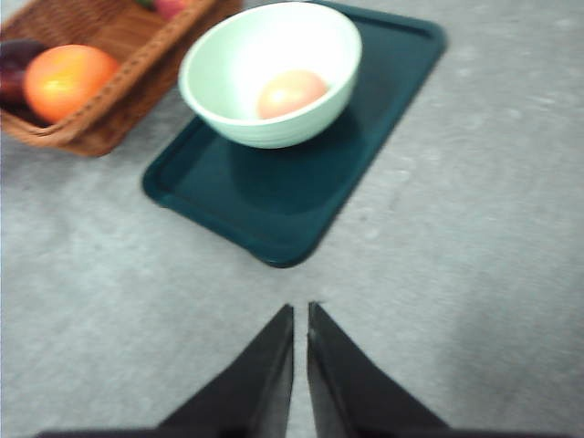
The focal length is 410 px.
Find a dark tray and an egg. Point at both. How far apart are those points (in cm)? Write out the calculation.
Dark tray: at (272, 200), depth ≈ 30.9 cm
Egg: at (295, 88), depth ≈ 30.4 cm
Offset across the image ≈ 8.4 cm
Depth offset = 30.9 - 30.4 = 0.5 cm
Straight-line distance = √(offset across the image² + depth offset²) = √(8.4² + 0.5²) = 8.4 cm
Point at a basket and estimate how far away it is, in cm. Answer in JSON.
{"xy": [149, 45], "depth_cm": 33.8}
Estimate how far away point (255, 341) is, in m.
0.099
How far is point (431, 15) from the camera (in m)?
0.390
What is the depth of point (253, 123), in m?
0.270
